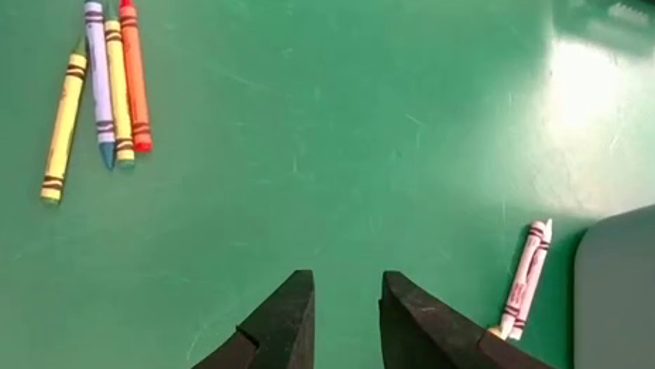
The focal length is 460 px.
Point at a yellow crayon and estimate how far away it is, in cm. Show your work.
Pixel: (68, 106)
Edge pixels: (49, 203), (82, 38)
Span in pixels = sqrt((82 - 49)^2 + (203 - 38)^2) = 168 px
True span: about 9.2 cm
Distance = focal length * true span / span in pixels = 460 * 9.2 / 168 = 25.2 cm
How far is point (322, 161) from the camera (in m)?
0.287
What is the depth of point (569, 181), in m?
0.353
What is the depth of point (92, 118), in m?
0.246
